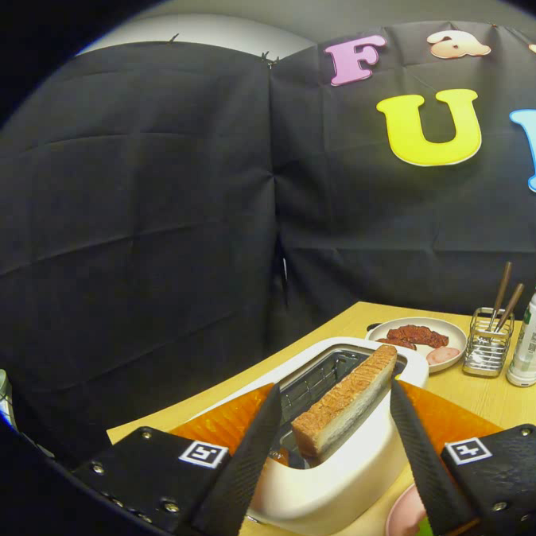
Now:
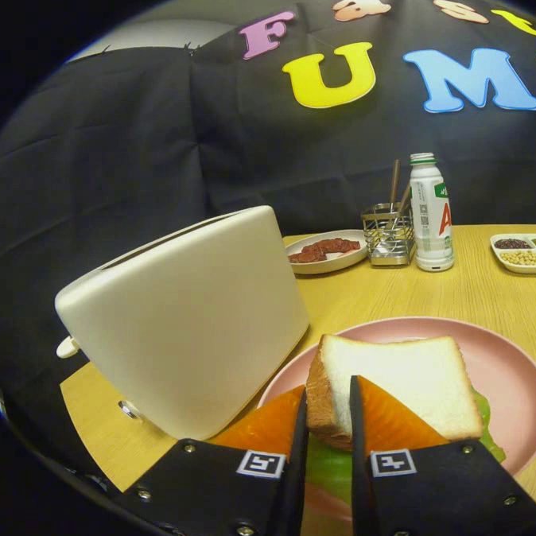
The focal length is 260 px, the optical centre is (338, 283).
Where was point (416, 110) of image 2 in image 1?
[519, 185]
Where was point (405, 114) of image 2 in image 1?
[508, 188]
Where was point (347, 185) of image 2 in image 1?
[436, 259]
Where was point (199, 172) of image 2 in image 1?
[272, 208]
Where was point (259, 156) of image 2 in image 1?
[344, 206]
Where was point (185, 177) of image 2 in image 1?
[257, 213]
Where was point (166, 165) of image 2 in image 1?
[238, 195]
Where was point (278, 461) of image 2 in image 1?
on the gripper
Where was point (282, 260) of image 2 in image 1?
hidden
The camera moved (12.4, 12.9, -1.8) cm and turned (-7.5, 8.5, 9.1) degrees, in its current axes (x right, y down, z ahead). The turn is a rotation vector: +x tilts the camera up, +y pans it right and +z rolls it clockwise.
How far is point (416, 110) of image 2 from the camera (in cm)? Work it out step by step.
In image 1: (519, 185)
Lens distortion: too large to triangulate
Depth by eye ~ 55.0 cm
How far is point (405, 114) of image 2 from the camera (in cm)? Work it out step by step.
In image 1: (508, 188)
Lens distortion: too large to triangulate
Depth by eye ~ 56.7 cm
